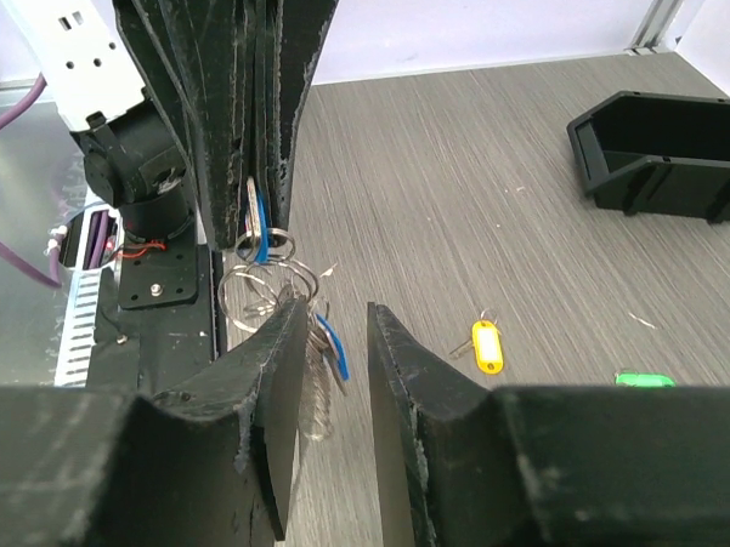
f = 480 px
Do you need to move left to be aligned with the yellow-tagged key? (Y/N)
N.
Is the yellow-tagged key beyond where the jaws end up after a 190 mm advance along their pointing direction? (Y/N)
N.
